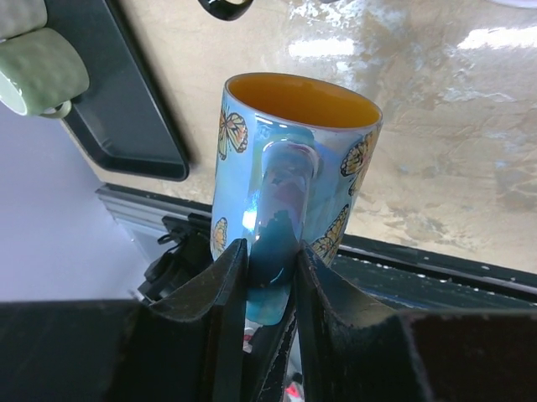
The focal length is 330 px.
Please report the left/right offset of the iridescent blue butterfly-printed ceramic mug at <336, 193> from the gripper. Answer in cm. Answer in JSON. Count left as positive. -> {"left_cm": -3.0}
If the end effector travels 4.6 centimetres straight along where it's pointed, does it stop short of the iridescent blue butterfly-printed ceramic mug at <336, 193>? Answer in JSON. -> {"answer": false}
